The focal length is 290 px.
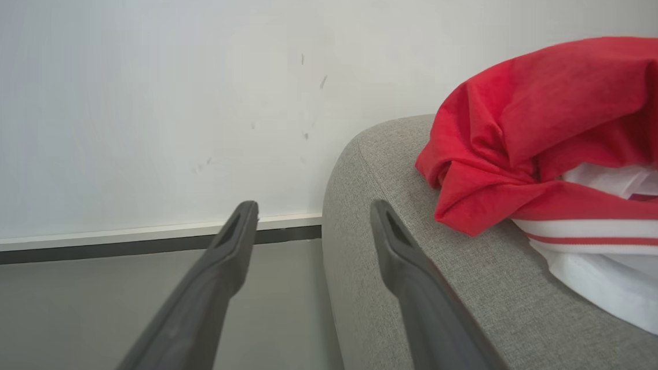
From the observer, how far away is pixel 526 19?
0.453 m

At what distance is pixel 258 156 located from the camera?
0.509m

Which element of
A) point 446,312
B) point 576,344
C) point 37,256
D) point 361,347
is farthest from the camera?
point 37,256

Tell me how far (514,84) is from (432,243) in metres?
0.116

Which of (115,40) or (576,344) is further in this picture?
(115,40)

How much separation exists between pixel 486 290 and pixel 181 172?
50.7cm

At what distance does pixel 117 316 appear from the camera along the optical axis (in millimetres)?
465

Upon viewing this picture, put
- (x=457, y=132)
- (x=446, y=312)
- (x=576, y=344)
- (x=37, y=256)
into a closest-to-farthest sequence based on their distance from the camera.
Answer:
(x=446, y=312) < (x=576, y=344) < (x=457, y=132) < (x=37, y=256)

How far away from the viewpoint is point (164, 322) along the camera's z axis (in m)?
0.058

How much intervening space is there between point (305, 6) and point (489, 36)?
29.6 cm

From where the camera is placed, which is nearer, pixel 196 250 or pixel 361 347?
pixel 361 347

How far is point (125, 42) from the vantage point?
38.8cm

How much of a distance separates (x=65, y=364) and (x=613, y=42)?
0.707 metres

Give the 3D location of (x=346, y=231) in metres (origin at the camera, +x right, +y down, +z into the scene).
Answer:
(0.018, 0.049, 0.289)

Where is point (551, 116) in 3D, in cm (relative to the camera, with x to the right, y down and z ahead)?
(10.9, -3.4, 13.8)

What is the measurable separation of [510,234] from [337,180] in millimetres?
206

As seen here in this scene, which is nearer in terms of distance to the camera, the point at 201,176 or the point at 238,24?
the point at 238,24

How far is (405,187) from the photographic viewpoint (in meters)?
0.243

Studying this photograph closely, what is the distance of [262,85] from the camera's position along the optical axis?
44.9cm

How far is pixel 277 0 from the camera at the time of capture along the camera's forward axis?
0.393m

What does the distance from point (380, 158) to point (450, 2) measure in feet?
1.011

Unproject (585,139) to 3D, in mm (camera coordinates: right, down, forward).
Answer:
(125, -22, 135)

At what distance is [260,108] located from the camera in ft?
1.528
